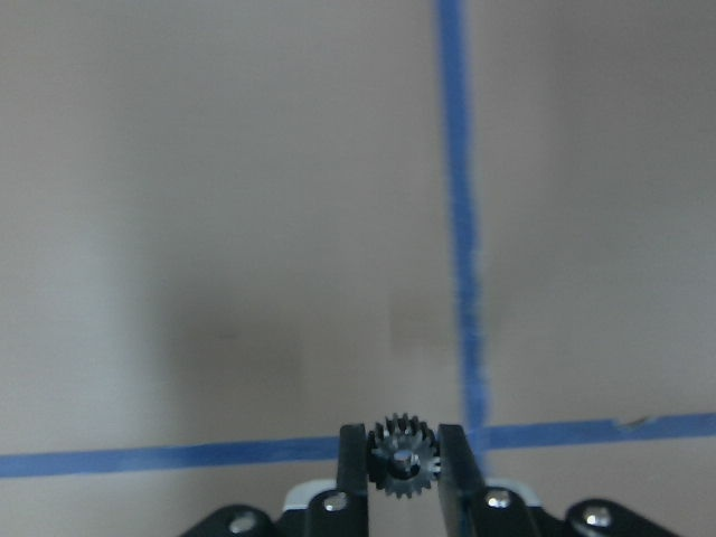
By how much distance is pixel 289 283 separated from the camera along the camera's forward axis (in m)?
0.199

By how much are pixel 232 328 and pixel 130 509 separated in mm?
96

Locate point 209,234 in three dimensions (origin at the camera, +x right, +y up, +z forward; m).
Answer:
(-0.059, 0.012, 0.197)

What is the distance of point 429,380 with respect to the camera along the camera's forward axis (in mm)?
207

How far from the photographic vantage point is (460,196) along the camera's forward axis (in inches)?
7.53

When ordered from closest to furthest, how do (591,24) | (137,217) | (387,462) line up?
(387,462) → (591,24) → (137,217)

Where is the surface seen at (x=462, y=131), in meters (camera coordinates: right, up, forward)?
(0.034, 0.048, 0.186)

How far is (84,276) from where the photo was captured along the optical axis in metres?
0.207

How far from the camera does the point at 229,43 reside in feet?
0.596

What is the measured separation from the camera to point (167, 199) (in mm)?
196

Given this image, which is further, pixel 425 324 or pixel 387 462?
pixel 425 324

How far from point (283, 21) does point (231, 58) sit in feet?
0.073

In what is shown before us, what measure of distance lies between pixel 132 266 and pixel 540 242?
15.7cm

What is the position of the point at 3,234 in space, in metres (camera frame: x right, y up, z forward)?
(-0.143, 0.013, 0.205)

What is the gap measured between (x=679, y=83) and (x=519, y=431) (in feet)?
0.467

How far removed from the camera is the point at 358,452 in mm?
134

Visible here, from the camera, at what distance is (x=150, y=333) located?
0.209 metres

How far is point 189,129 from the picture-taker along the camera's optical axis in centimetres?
18.9

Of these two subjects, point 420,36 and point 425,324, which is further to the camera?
point 425,324

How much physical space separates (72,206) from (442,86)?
5.78 inches

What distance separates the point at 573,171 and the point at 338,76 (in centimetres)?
9.1

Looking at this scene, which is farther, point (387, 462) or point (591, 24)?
point (591, 24)

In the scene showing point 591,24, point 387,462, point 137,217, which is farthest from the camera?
point 137,217
